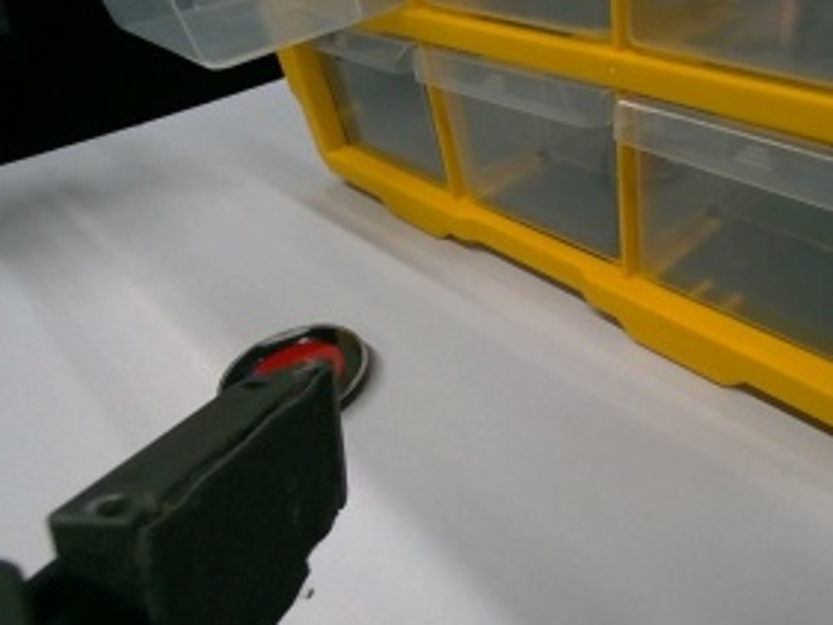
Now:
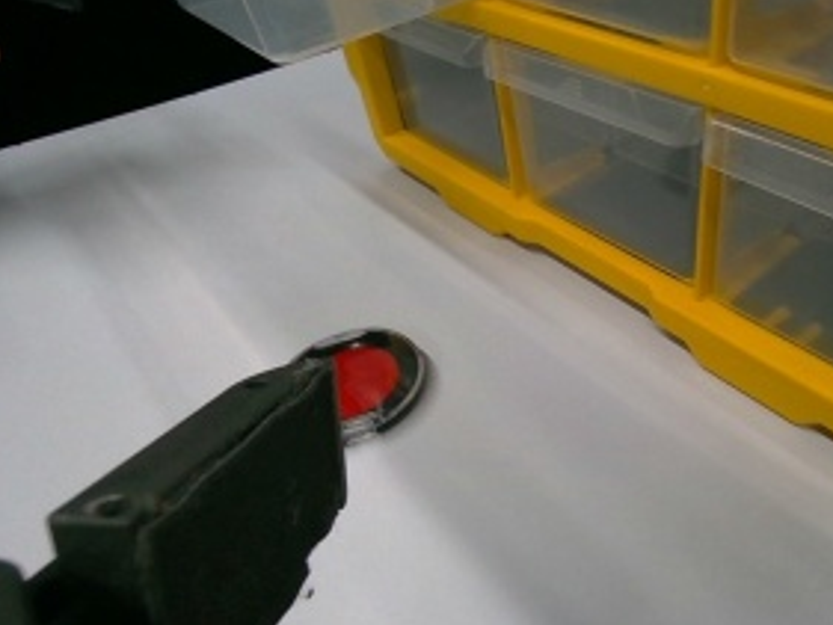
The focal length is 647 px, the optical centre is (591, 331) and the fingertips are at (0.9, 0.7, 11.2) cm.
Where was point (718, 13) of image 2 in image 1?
[616, 1]
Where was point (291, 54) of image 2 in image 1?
[226, 60]
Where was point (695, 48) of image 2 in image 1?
[601, 37]
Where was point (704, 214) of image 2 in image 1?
[623, 193]
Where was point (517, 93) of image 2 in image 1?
[447, 95]
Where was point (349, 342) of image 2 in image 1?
[294, 339]
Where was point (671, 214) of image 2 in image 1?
[603, 205]
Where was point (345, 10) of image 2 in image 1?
[279, 23]
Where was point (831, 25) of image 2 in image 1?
[727, 14]
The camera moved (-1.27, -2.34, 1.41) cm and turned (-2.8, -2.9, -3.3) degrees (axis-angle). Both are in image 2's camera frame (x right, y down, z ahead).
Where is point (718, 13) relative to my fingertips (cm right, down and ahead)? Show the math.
In image 1: (616, 1)
Lens distortion: small
Corrected for the turn = (616, 1) rotated by (2.8, 2.9, 3.3) degrees = (670, -38)
Disparity in y = -38 - 13 = -51 px
Pixels from centre = -38 - 331 = -369 px
Depth = (focal length * move down - pixels from centre * move ahead) / disparity = (647 * (-2.34) - (-369) * 1.41) / (-51) = (-1513.98 - (-520.29)) / (-51) = -993.69 / (-51) = 19.5 cm
Right of the camera = (x - centre x) * depth / focal length = (718 - 591) * 19.5 / 647 = 3.8 cm
Down from the camera = (y - centre y) * depth / focal length = (13 - 331) * 19.5 / 647 = -9.6 cm
From the fingertips = (right, down, depth) - fingertips = (3.8, -9.6, 19.5) - (0.9, 0.7, 11.2) = (2.9, -10.3, 8.3) cm
Is that point where the fingertips would close? no
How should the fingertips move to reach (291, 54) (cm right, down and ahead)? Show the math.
In image 1: (226, 60)
Lens distortion: small
Corrected for the turn = (226, 60) rotated by (2.8, 2.9, 3.3) degrees = (277, 10)
Disparity in y = 10 - 54 = -44 px
Pixels from centre = 10 - 331 = -321 px
Depth = (focal length * move down - pixels from centre * move ahead) / disparity = (647 * (-2.34) - (-321) * 1.41) / (-44) = (-1513.98 - (-452.61)) / (-44) = -1061.37 / (-44) = 24.1 cm
Right of the camera = (x - centre x) * depth / focal length = (291 - 591) * 24.1 / 647 = -11.2 cm
Down from the camera = (y - centre y) * depth / focal length = (54 - 331) * 24.1 / 647 = -10.3 cm
From the fingertips = (right, down, depth) - fingertips = (-11.2, -10.3, 24.1) - (0.9, 0.7, 11.2) = (-12.1, -11.0, 12.9) cm
Is that point where the fingertips would close? no
